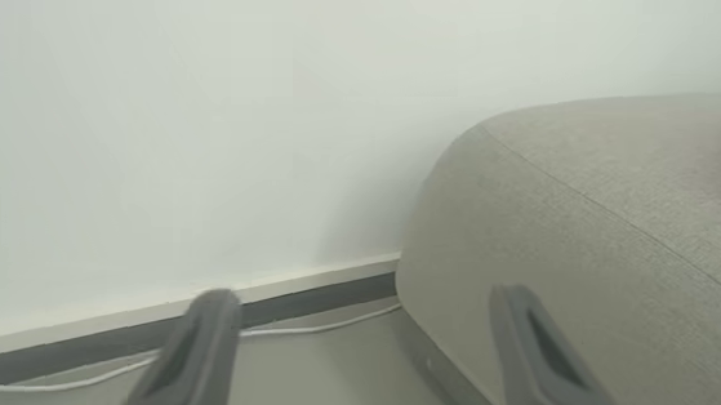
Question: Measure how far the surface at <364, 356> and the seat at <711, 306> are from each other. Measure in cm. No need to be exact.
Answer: That's roughly 47 cm.

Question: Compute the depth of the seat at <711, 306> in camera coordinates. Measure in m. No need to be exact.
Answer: That's 0.42 m.

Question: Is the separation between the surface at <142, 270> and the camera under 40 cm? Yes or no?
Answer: no

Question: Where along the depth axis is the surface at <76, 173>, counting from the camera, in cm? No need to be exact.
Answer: It's about 62 cm away.

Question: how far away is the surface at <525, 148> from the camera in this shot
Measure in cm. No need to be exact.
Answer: About 59 cm from the camera.

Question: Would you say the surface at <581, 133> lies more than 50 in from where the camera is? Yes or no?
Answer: no

